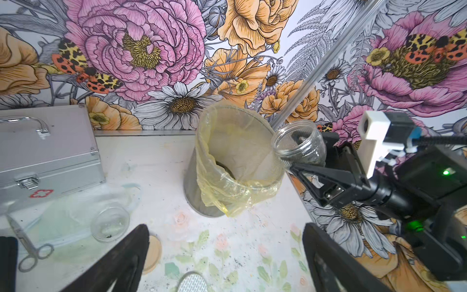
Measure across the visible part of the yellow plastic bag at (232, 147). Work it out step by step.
True span ≈ 28.9 cm
Opposite edges: (221, 101), (248, 207)
Span in the image = √((248 − 221)² + (207 − 101)²) = 109 px
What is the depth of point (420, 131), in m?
0.215
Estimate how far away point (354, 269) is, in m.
0.062
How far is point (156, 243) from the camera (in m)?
0.448
